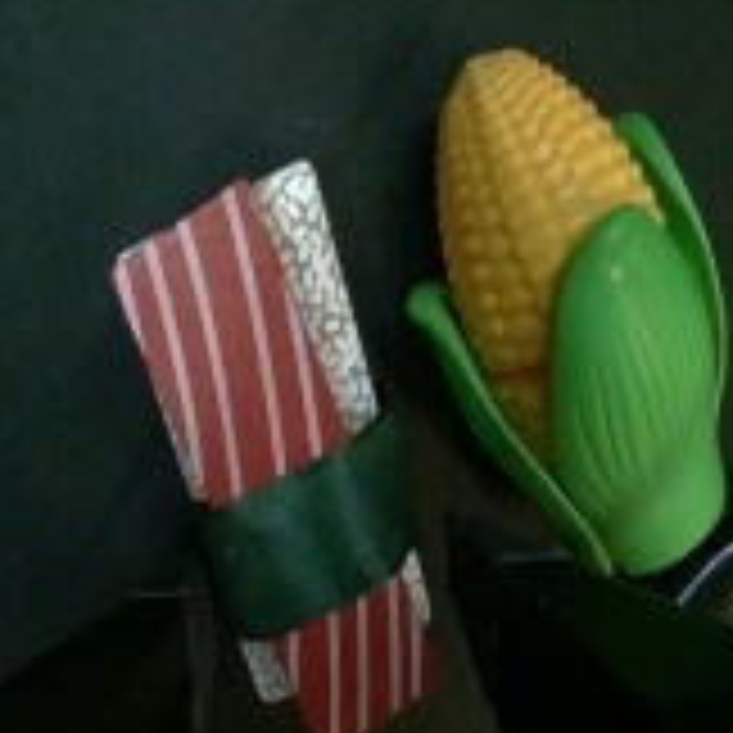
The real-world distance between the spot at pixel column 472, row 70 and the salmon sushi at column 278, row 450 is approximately 6 cm.
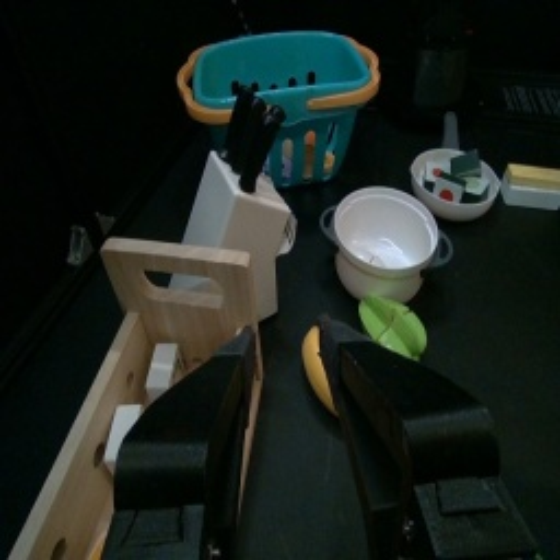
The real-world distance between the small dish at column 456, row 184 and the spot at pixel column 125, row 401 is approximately 45 cm.
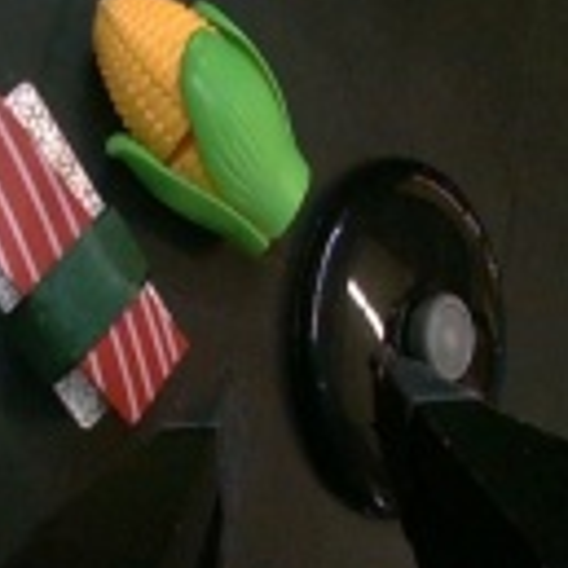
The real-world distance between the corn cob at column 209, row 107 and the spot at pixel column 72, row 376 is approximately 7 cm.
